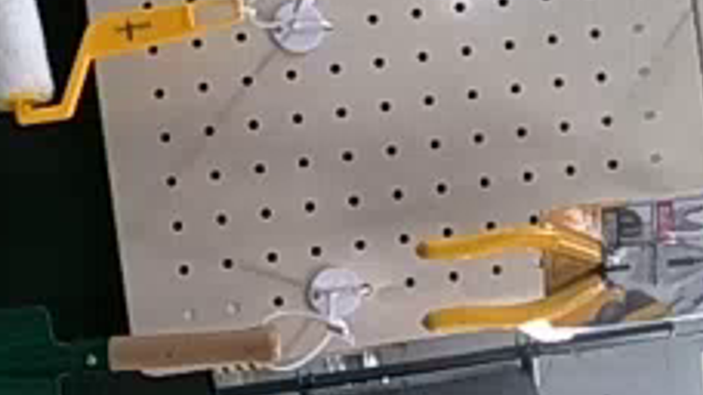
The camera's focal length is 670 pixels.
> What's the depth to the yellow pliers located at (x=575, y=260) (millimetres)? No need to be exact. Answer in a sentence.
That's 364 mm.
